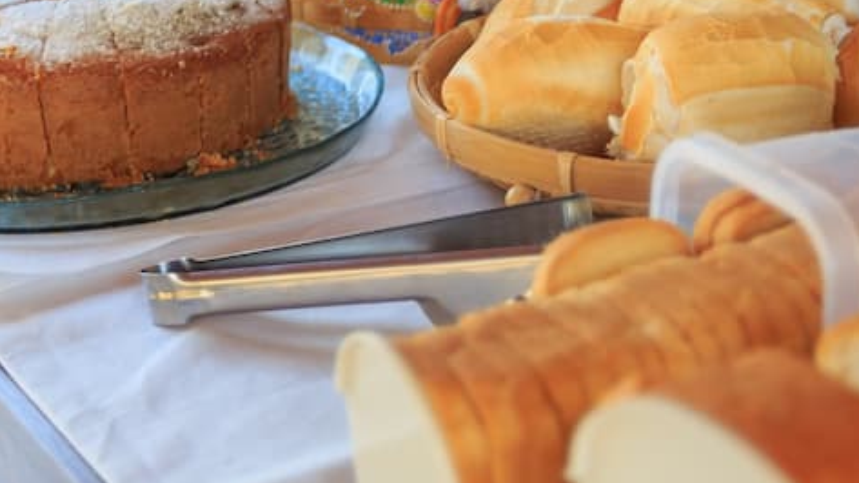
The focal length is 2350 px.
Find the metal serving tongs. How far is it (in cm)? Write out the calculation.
Location: (373, 267)
Opposite edges: (151, 298), (591, 220)
Size in pixels = sqrt((591 - 151)^2 + (298 - 220)^2) = 447 px
True size ≈ 18.9 cm
Depth = focal length * true size / size in pixels = 2350 * 18.9 / 447 = 99.4 cm
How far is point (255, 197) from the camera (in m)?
1.152
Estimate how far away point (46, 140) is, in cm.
112.1
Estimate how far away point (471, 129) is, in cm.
110.8
